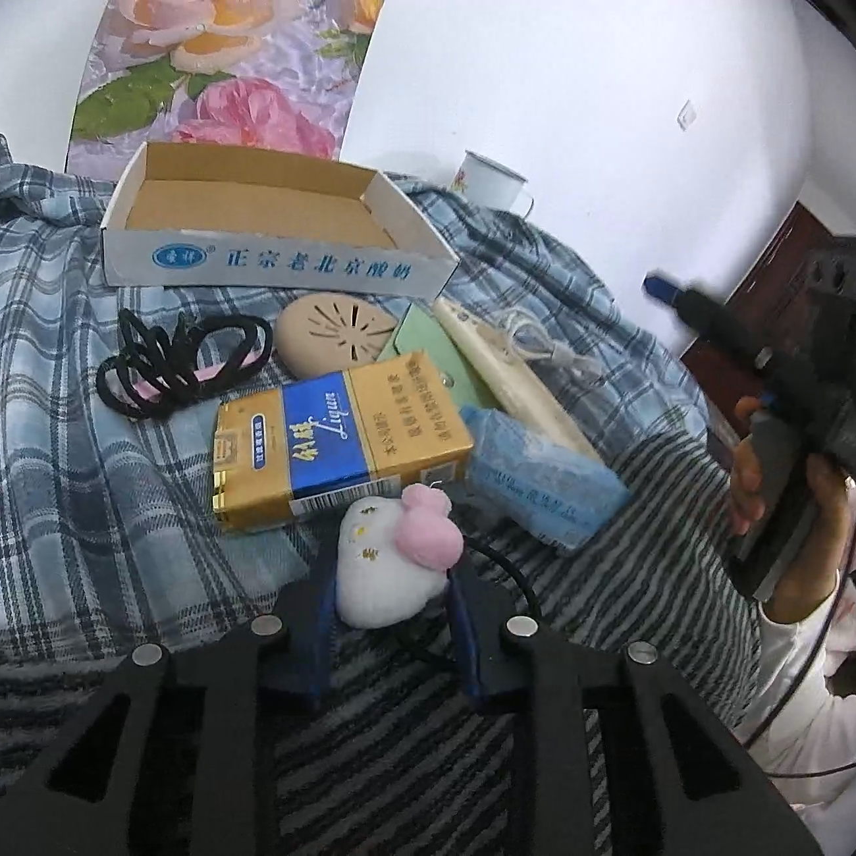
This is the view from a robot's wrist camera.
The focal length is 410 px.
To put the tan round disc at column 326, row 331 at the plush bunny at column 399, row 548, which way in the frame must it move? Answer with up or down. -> down
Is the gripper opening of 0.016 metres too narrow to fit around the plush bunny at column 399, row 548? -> yes
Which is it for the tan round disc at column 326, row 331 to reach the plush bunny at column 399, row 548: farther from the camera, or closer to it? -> closer
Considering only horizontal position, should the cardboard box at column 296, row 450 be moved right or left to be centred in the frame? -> right
